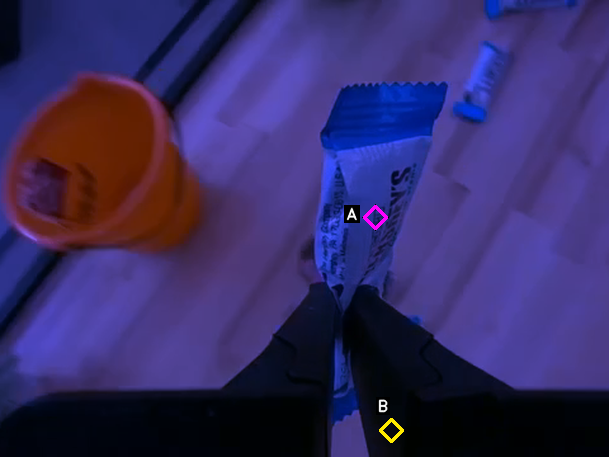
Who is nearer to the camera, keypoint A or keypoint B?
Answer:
keypoint B
